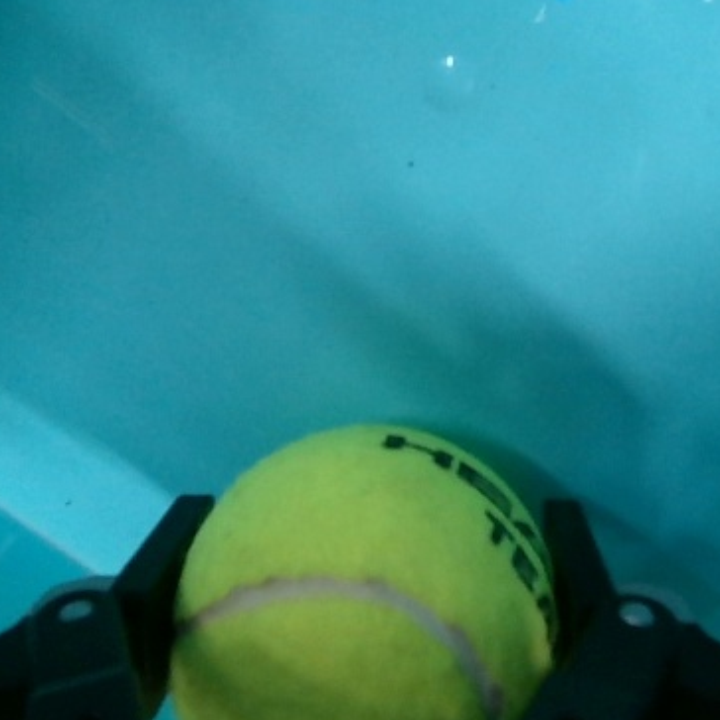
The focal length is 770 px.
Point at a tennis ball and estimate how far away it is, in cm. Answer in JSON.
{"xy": [364, 586], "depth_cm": 10.8}
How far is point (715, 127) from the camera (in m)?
0.123
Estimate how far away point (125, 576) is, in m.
0.124
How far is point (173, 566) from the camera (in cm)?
13.0
